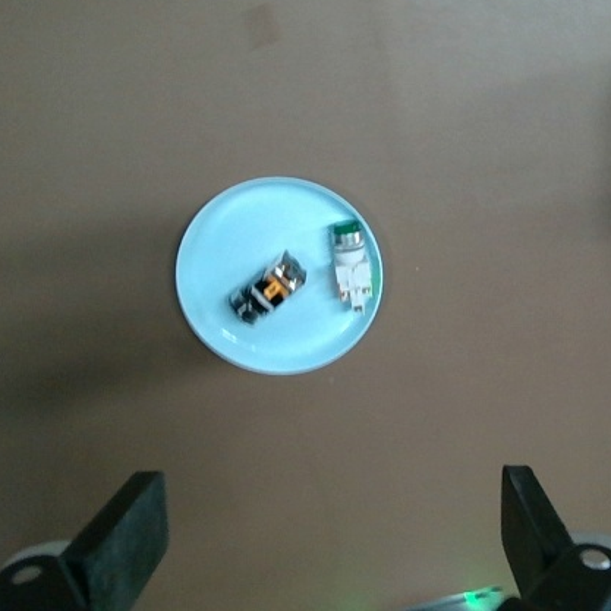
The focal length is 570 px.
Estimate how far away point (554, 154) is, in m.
0.519
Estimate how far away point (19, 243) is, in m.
0.498
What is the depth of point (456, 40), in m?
0.484
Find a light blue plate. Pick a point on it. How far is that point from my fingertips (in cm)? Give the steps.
Where the fingertips would meet: at (338, 480), depth ≈ 16.4 cm
Light blue plate: at (260, 219), depth ≈ 50.9 cm
Ahead = object depth - fingertip depth = 50.9 - 16.4 = 34.5 cm
Right of the fingertips ≈ -9.2 cm
Down from the fingertips ≈ -10.4 cm
Distance = √(ahead² + right² + down²) = √(34.5² + (-9.2)² + (-10.4)²) = 37.2 cm
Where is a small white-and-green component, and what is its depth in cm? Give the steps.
Location: (350, 260)
Edge pixels: (345, 221), (360, 311)
Apparent size = √((360 - 345)² + (311 - 221)²) = 91 px
Actual size ≈ 8.1 cm
Distance = focal length · actual size / apparent size = 570 · 8.1 / 91 = 50.7 cm
